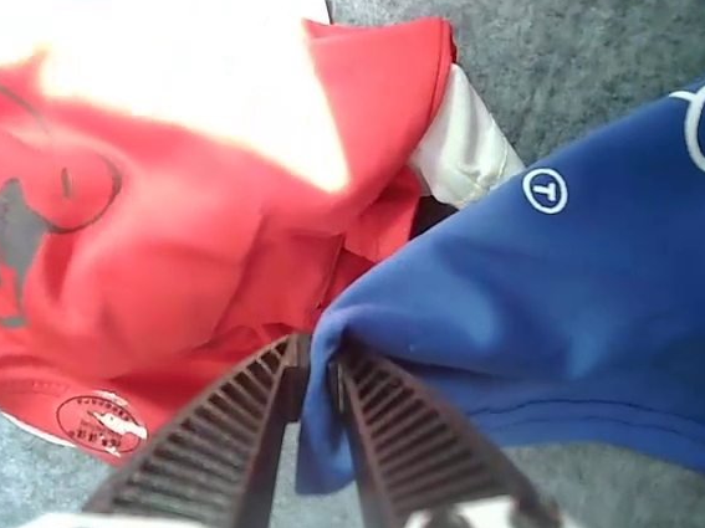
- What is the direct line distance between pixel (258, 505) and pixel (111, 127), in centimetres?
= 10.7
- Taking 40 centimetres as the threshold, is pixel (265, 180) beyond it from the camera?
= no
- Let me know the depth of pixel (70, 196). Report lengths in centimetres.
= 14.6
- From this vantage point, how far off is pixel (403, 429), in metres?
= 0.098
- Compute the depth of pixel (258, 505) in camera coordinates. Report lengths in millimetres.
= 92
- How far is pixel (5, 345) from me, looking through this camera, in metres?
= 0.196
